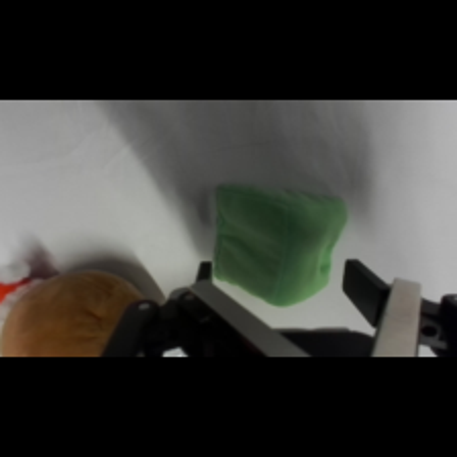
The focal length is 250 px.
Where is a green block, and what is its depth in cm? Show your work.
Pixel: (274, 245)
Endpoints: (270, 302), (283, 193)
Size in pixels = sqrt((283 - 270)^2 + (302 - 193)^2) = 110 px
Physical size ≈ 7.3 cm
Depth = focal length * physical size / size in pixels = 250 * 7.3 / 110 = 16.6 cm
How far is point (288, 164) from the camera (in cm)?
17.5
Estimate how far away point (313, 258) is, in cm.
15.6
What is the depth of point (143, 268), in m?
0.206
